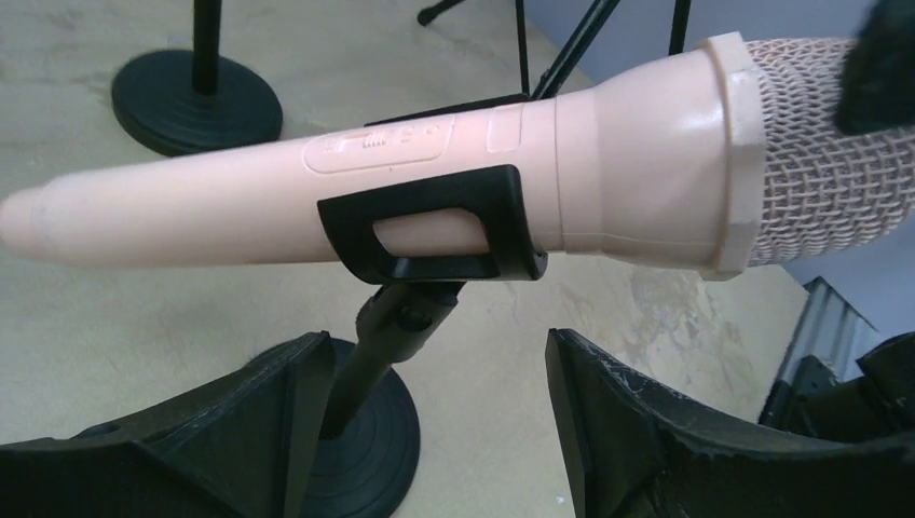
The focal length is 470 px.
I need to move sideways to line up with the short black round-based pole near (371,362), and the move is 2.6 cm to the left.
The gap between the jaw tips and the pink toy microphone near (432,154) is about 7.0 cm.
